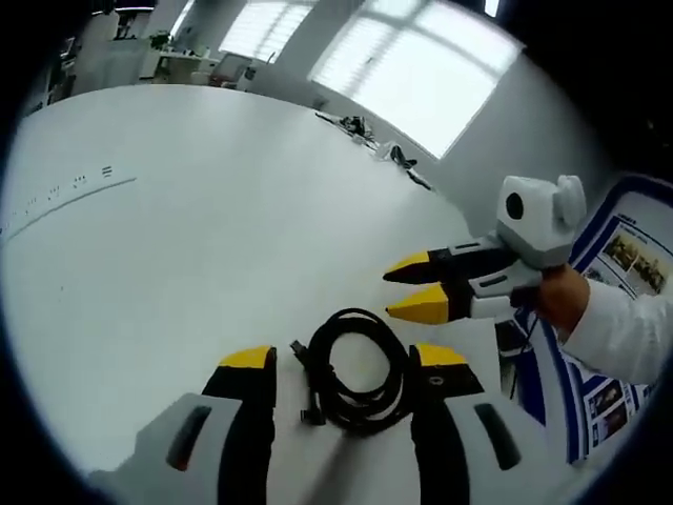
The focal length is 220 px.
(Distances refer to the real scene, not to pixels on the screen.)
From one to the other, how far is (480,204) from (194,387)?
2.208m

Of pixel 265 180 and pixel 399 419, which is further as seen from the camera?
pixel 265 180

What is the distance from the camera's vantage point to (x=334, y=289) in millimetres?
223

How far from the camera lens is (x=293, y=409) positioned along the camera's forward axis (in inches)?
4.67

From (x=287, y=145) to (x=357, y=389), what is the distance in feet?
1.551

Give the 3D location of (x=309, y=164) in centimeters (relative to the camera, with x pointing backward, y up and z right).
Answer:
(-43.1, 17.7, -6.9)

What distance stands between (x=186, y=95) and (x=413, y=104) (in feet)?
6.465

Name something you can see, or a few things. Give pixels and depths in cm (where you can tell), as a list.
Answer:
- white table (189,210): 18.3 cm
- coiled black cable (359,412)

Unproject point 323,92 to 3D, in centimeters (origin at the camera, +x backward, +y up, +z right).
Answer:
(-196.8, 172.6, -21.8)

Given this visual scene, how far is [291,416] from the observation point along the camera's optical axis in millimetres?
114

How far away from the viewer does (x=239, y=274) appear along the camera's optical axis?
17.3cm

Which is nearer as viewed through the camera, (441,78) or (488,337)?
(488,337)

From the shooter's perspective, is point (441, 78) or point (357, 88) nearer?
point (441, 78)

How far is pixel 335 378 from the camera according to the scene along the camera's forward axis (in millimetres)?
138

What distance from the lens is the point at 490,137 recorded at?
148.2 cm

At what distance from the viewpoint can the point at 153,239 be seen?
5.42 inches

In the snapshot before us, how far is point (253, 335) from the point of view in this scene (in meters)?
0.144

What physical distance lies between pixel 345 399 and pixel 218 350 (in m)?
0.099
